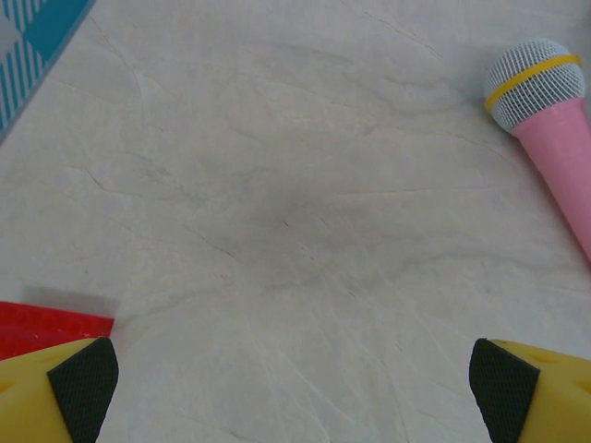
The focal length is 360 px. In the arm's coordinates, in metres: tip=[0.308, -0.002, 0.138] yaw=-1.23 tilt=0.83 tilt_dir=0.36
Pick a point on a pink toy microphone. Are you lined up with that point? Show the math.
Pink toy microphone: pixel (553, 129)
Going straight down, the gripper lands at: (297, 363)
Error right in the image ≈ 0.149 m
Error up in the image ≈ 0.123 m
Image right, in the arm's axes = (cos(yaw), sin(yaw)) = (cos(-1.23), sin(-1.23)) = (0.334, -0.942)
Image up, in the arm's axes = (-sin(yaw), cos(yaw)) = (0.942, 0.334)
Move = error right × image right + error up × image up = 0.149 × (0.334, -0.942) + 0.123 × (0.942, 0.334) = (0.166, -0.099) m
Target = tip + move = (0.308, -0.002) + (0.166, -0.099) = (0.474, -0.101) m
Distance to move = √(0.166² + (-0.099)²) = 0.193 m
Lined up (within 0.02 m)? 0.193 ≥ 0.02, so no
